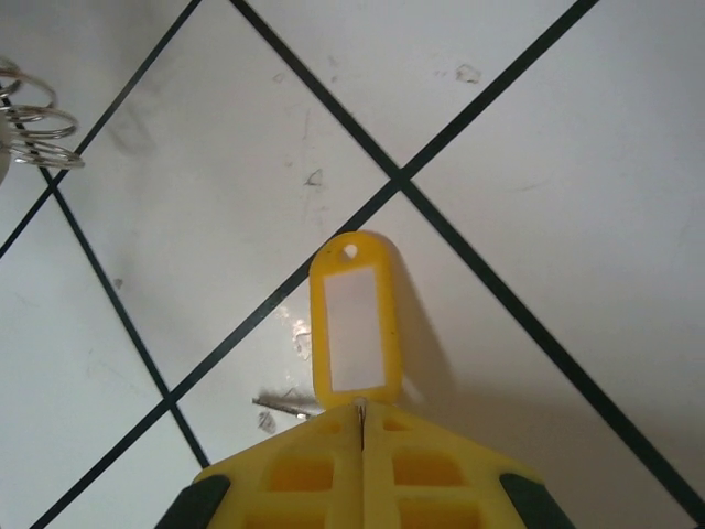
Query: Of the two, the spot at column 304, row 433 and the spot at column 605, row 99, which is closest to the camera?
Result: the spot at column 304, row 433
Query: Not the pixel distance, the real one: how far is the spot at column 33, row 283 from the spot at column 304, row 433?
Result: 15.0 centimetres
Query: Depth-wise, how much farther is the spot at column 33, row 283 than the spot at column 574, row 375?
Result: 7.3 centimetres
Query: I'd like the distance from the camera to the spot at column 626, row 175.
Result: 9.5 centimetres
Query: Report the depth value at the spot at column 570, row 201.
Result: 9.9 centimetres
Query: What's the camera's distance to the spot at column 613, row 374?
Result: 9.3 centimetres
